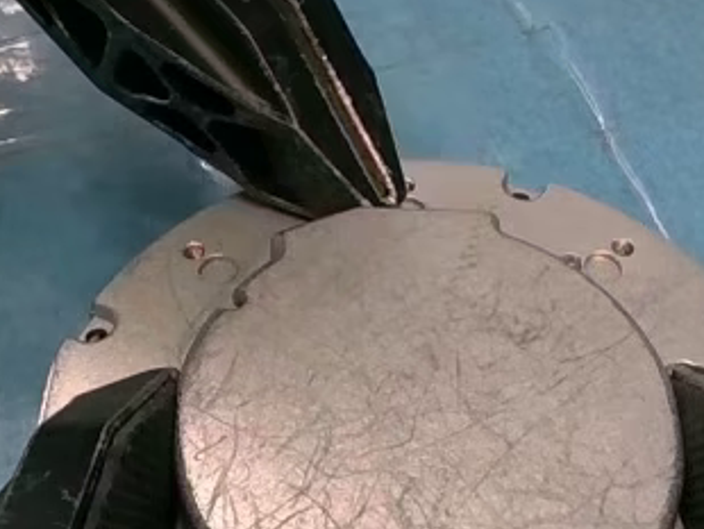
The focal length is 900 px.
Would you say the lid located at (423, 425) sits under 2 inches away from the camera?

no

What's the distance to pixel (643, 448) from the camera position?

about 3.6 inches

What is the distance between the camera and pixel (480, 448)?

about 3.6 inches

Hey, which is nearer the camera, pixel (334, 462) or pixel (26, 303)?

pixel (334, 462)

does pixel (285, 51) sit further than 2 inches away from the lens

yes

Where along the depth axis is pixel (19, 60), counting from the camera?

about 7.4 inches

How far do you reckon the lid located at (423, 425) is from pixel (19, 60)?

about 5.3 inches

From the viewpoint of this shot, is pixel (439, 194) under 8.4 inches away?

yes

